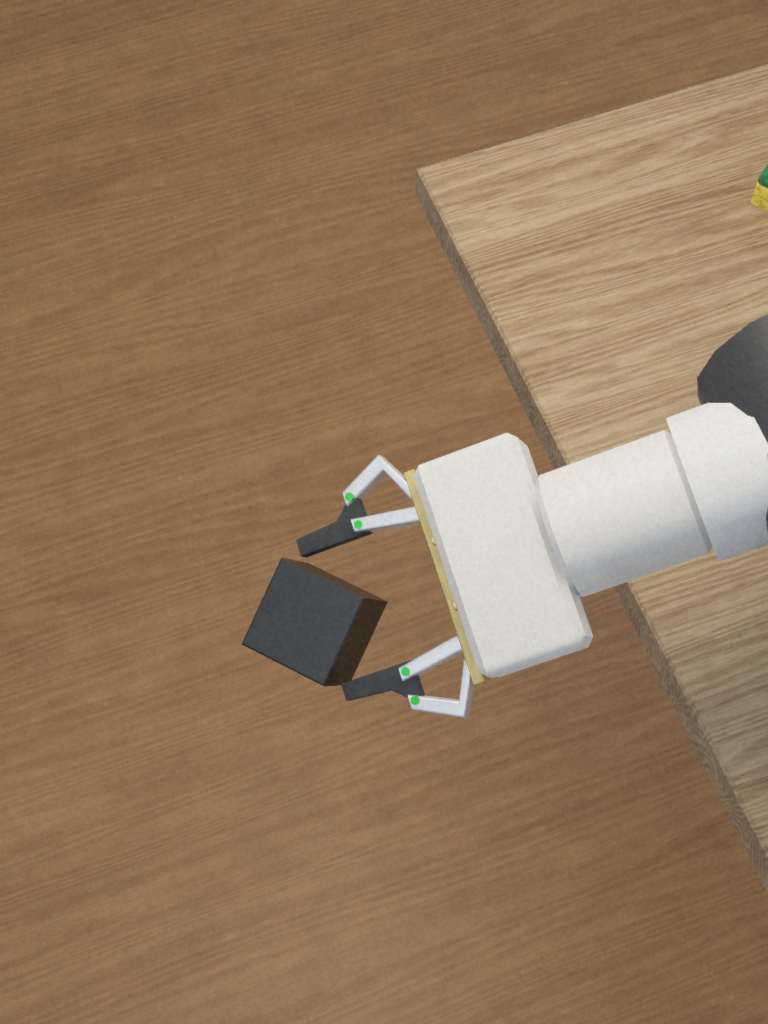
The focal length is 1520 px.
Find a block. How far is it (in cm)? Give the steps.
Position in the image: (314, 623)
Endpoints: (293, 669), (335, 577)
Span in the image = sqrt((335 - 293)**2 + (669 - 577)**2) = 101 px
True span ~ 5.1 cm
Depth = focal length * true span / span in the image = 1520 * 5.1 / 101 = 76.8 cm
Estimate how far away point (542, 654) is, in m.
0.730
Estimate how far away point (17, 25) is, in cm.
223.9
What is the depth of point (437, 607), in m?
1.799
